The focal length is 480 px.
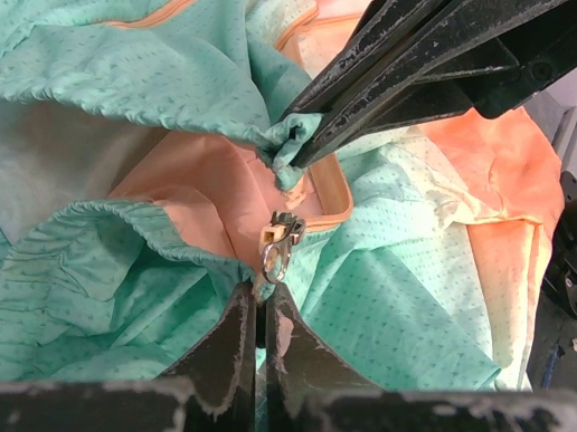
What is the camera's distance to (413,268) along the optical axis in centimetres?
32.5

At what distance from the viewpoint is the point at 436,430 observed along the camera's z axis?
0.032m

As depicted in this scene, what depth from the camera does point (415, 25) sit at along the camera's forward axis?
0.125 metres

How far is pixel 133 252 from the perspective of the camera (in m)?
0.201

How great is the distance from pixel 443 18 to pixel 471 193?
0.279m

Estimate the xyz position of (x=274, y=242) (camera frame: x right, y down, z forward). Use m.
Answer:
(-0.004, 0.007, 0.133)

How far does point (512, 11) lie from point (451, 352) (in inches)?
6.24

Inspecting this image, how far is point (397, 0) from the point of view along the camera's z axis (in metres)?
0.124

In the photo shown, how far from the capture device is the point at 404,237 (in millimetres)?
302

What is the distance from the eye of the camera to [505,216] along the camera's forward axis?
373 millimetres

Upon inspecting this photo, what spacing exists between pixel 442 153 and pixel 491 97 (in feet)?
0.714

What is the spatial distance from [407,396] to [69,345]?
0.182 m

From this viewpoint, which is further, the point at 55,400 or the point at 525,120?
the point at 525,120

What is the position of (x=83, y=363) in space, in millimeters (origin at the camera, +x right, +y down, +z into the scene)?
(-79, 57, 180)

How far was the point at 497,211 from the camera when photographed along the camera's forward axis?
37.2 centimetres

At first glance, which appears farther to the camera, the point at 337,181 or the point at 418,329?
the point at 337,181

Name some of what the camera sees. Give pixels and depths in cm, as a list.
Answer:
- metal zipper slider (278, 242): 13.3 cm

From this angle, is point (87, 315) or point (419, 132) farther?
point (419, 132)
